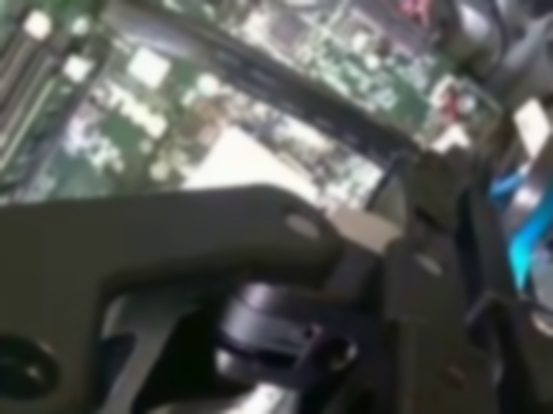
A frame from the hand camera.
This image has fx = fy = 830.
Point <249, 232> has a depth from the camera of 10.5 centimetres.
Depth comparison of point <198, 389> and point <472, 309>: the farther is point <472, 309>.
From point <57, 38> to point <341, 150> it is 11.3 centimetres.
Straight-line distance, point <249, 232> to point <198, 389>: 2.0 centimetres.
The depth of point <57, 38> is 32.8 centimetres.
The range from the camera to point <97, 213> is 9.5 centimetres.
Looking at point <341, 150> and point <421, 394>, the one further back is point <341, 150>.
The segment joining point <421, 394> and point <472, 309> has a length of 4.3 centimetres.
